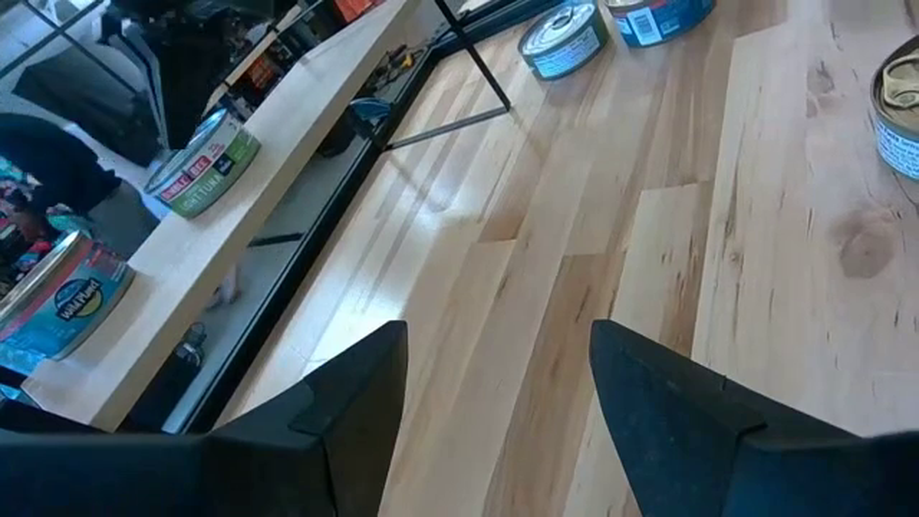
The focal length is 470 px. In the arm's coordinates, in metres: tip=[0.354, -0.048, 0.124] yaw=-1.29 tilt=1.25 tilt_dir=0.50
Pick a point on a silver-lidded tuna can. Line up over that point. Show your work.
Silver-lidded tuna can: pixel (566, 38)
Going straight down, the gripper lands: below the picture
Gap right in the picture: about 0.048 m
Gap up in the picture: about 0.389 m
Picture right, in the arm's axes = (cos(yaw), sin(yaw)) = (cos(-1.29), sin(-1.29)) = (0.277, -0.961)
Picture up, in the arm's axes = (-sin(yaw), cos(yaw)) = (0.961, 0.277)
Move = gap right * picture right + gap up * picture up = 0.048 * (0.277, -0.961) + 0.389 * (0.961, 0.277) = (0.387, 0.062) m
New position = tip + move = (0.354, -0.048) + (0.387, 0.062) = (0.741, 0.014) m
Length of the move = sqrt(0.387^2 + 0.062^2) = 0.392 m
Already lined up (within 0.02 m)? 0.392 >= 0.02, so no
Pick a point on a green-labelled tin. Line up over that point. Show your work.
Green-labelled tin: pixel (198, 173)
Going straight down, the gripper lands: below the picture
Gap right in the picture: about -0.219 m
Gap up in the picture: about 0.228 m
Picture right, in the arm's axes = (cos(yaw), sin(yaw)) = (cos(-1.29), sin(-1.29)) = (0.277, -0.961)
Picture up, in the arm's axes = (-sin(yaw), cos(yaw)) = (0.961, 0.277)
Move = gap right * picture right + gap up * picture up = -0.219 * (0.277, -0.961) + 0.228 * (0.961, 0.277) = (0.158, 0.274) m
New position = tip + move = (0.354, -0.048) + (0.158, 0.274) = (0.512, 0.226) m
Length of the move = sqrt(0.158^2 + 0.274^2) = 0.316 m
Already lined up (within 0.02 m)? 0.316 >= 0.02, so no
